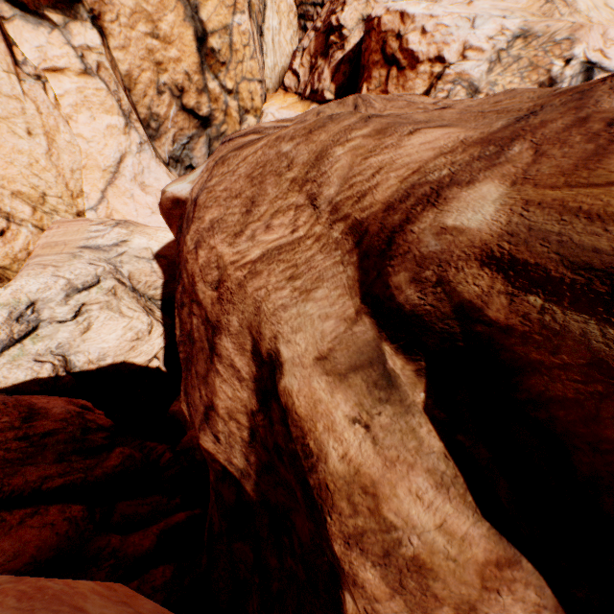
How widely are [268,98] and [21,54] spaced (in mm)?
19307

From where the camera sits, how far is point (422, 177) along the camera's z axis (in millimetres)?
4234

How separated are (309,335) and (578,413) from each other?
283 cm

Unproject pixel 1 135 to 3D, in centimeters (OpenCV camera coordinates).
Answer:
(-1358, -761, 1364)

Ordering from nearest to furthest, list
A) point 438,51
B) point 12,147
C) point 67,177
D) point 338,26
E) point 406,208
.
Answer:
point 406,208, point 12,147, point 67,177, point 438,51, point 338,26

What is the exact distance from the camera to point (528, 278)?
9.25 feet

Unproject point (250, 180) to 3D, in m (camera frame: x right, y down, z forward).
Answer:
(-1.05, -2.35, 5.72)

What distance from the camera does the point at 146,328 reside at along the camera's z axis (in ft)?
48.3

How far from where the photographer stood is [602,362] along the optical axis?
7.77ft

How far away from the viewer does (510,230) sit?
3.10m

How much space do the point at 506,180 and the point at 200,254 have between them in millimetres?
4899

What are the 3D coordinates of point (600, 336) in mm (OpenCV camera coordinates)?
(2286, 228, 2395)

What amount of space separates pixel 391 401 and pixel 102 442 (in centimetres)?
1035

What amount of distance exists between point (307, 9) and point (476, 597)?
4467 cm

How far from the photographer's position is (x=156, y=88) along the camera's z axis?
20688 mm

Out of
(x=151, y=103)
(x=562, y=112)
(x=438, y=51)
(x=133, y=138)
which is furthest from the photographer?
(x=151, y=103)

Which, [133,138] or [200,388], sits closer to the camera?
[200,388]

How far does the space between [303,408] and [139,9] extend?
988 inches

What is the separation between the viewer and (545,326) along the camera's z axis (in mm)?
2682

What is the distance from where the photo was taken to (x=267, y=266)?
15.9 feet

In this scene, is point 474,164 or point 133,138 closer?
point 474,164

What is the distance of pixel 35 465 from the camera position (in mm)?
8398

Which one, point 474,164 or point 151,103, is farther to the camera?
point 151,103
